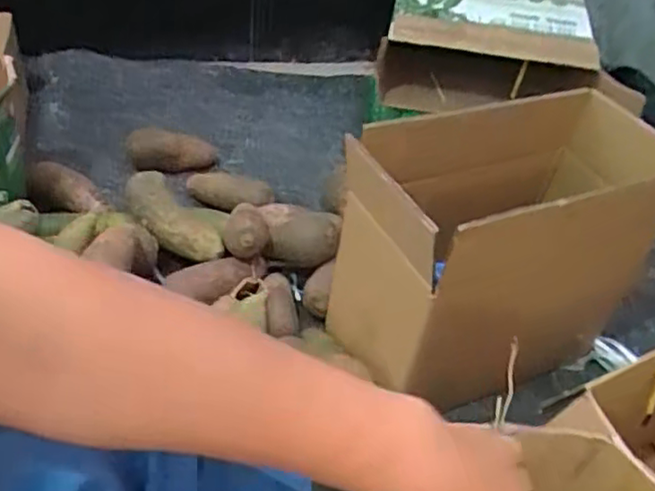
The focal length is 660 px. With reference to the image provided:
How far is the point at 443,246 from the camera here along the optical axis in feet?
2.093

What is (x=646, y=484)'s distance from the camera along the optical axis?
1.369 ft

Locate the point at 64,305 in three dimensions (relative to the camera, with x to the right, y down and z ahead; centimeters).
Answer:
(-9.7, 2.2, 23.8)

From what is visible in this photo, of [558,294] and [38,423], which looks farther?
[558,294]

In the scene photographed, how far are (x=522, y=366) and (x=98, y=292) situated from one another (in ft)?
2.592

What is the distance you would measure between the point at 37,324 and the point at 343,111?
1210 mm

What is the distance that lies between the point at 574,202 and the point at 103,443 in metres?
0.542

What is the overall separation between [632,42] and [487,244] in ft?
2.934

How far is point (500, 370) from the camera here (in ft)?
2.881

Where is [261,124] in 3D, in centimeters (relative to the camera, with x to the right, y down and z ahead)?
(-14.0, -25.5, 137.7)

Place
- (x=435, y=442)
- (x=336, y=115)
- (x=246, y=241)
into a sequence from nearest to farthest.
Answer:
(x=435, y=442), (x=246, y=241), (x=336, y=115)

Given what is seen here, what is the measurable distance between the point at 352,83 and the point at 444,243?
2.743ft

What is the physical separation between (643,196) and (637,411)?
22.3 cm

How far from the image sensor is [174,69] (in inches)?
53.93

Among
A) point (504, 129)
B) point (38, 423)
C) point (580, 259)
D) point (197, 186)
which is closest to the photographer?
point (38, 423)

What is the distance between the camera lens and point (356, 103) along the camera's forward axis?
1372mm

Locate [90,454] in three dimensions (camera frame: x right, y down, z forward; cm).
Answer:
(-10.7, 9.4, 29.2)

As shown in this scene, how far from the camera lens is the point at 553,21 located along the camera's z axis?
1206 mm

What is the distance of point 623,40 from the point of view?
1368mm

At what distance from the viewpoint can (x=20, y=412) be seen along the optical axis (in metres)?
0.244

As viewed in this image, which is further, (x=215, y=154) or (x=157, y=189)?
(x=215, y=154)

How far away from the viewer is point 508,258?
2.328 feet

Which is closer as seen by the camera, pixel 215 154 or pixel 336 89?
pixel 215 154
